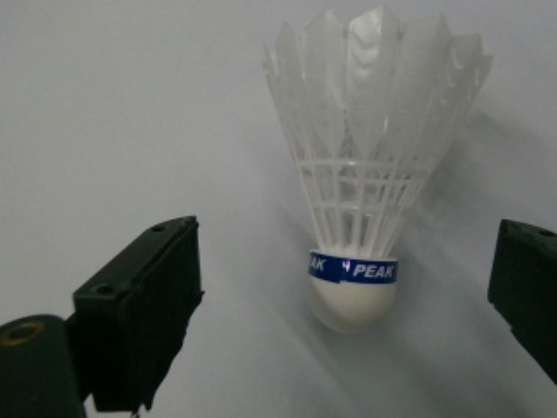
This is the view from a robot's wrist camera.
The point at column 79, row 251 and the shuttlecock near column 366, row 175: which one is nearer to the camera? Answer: The shuttlecock near column 366, row 175.
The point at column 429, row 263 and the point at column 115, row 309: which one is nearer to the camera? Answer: The point at column 115, row 309.
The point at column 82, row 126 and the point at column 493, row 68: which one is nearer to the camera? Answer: The point at column 493, row 68.
